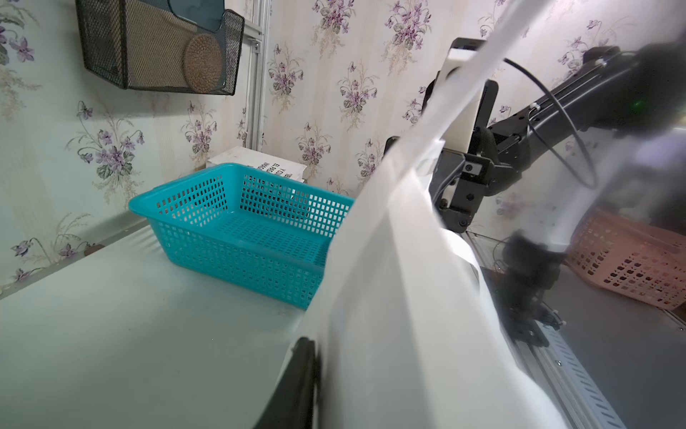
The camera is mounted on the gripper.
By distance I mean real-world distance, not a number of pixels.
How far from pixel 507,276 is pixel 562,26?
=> Roughly 60.3 centimetres
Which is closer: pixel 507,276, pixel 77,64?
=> Pixel 77,64
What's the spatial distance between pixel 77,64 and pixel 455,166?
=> Roughly 53.0 centimetres
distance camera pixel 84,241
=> Roughly 41.0 centimetres
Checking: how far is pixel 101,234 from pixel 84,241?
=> Roughly 2.7 centimetres
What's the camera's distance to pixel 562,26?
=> Roughly 59.8 centimetres
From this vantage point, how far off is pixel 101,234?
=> Roughly 43.5 centimetres
